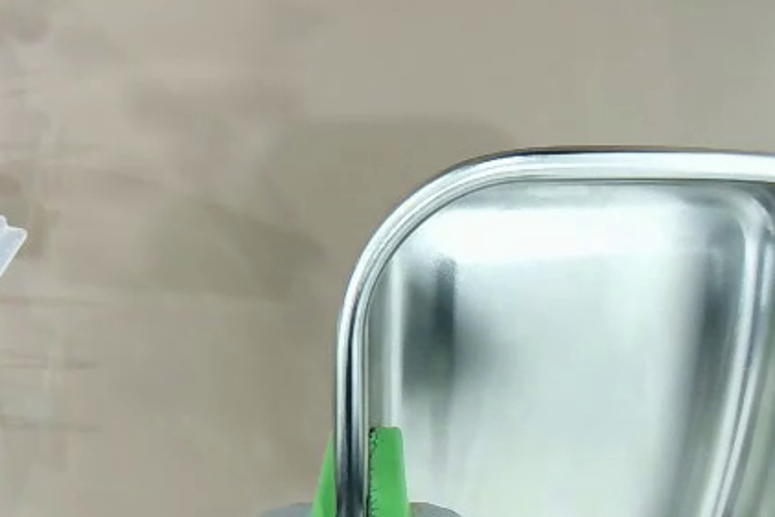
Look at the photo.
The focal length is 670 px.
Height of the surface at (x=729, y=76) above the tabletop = 0mm
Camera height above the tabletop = 332mm
